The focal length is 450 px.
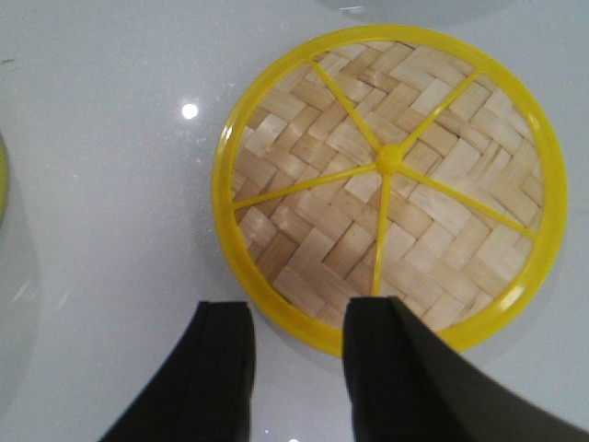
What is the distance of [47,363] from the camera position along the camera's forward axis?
283 millimetres

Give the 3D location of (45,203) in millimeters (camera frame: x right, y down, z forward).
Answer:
(-168, -4, 312)

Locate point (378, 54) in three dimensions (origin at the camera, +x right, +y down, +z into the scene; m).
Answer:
(0.058, -0.103, 0.302)

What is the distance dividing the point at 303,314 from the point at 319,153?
0.096m

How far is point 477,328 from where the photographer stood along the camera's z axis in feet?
0.845

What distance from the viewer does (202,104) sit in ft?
1.072

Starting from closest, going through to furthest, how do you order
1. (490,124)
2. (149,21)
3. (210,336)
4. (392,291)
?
(210,336)
(392,291)
(490,124)
(149,21)

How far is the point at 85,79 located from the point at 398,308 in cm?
31.4

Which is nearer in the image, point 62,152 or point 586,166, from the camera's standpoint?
point 586,166

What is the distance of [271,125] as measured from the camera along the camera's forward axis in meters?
0.291

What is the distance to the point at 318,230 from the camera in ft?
0.870

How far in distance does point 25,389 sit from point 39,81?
21.4cm

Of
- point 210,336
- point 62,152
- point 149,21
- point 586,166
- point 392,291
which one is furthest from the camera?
point 149,21

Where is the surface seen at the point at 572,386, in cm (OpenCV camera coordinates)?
(16.4, 10.3, 26.6)

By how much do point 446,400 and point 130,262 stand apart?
0.851 feet

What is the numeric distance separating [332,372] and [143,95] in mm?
231

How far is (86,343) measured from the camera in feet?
0.936

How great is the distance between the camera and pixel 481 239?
10.30 inches

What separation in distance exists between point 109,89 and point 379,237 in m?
0.223

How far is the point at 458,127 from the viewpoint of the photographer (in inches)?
10.82

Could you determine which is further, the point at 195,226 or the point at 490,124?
the point at 195,226

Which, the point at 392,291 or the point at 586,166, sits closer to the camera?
the point at 392,291

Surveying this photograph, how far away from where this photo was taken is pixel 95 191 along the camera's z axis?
0.313m
